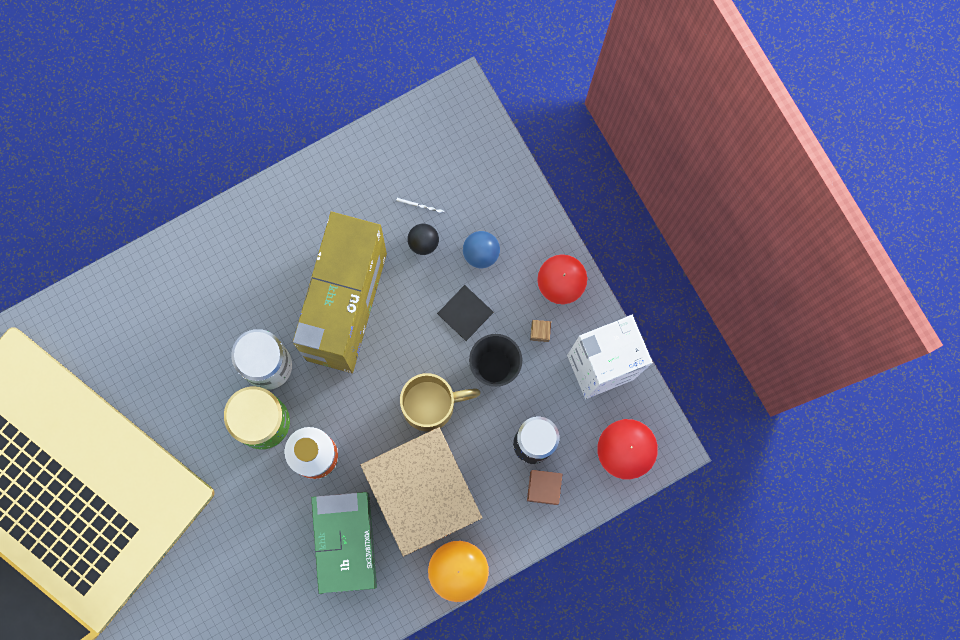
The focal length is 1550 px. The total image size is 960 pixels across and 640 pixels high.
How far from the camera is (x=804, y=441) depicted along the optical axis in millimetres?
2786

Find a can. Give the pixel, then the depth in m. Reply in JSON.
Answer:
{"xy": [261, 359], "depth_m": 1.969}

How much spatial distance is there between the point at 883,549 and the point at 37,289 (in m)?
1.58

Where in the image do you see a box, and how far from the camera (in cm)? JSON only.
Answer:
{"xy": [421, 491], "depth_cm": 198.7}

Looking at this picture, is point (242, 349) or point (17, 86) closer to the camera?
point (242, 349)

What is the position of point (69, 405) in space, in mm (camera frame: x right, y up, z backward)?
(-546, -114, -2065)

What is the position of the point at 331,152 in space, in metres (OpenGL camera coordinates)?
(-0.204, 0.230, -2.135)

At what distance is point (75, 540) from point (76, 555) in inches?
0.77

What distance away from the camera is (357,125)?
2.14 meters

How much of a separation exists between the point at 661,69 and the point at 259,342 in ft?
2.47

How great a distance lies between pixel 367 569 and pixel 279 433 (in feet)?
0.68

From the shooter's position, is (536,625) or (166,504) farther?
(536,625)

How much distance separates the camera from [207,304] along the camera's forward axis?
82.71 inches

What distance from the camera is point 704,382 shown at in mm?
2797

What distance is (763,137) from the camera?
2027mm

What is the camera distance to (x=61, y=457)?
6.742 ft

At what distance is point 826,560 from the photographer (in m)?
2.76

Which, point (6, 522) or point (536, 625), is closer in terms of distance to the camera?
point (6, 522)

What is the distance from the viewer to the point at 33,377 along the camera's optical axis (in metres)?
2.07
